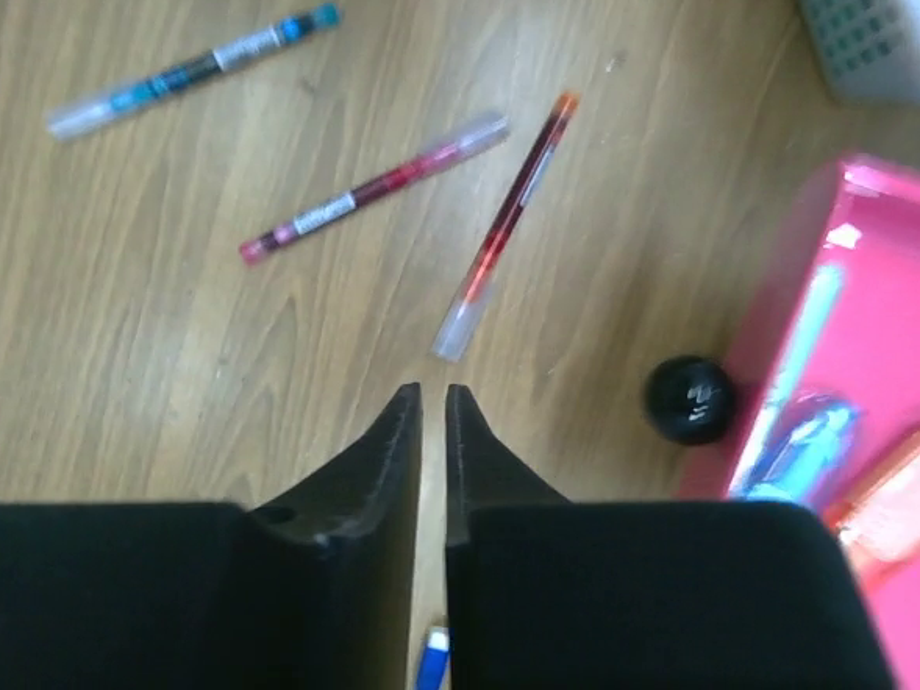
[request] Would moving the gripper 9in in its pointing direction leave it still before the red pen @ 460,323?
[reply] no
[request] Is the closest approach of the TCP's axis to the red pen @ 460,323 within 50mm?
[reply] no
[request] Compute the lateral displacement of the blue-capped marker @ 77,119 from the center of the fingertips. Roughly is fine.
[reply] 17cm left
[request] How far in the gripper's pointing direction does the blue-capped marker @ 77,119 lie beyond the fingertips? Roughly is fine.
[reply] 17cm
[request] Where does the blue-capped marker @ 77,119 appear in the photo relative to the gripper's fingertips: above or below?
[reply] above
